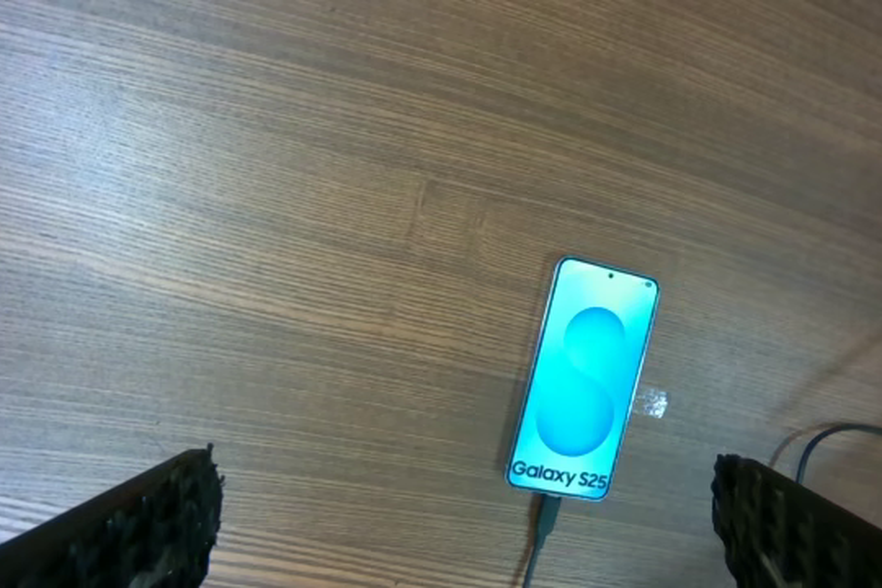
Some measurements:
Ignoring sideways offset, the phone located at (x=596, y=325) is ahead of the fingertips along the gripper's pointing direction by twenty-two centimetres.
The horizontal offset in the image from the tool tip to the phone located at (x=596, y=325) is seven centimetres to the right.
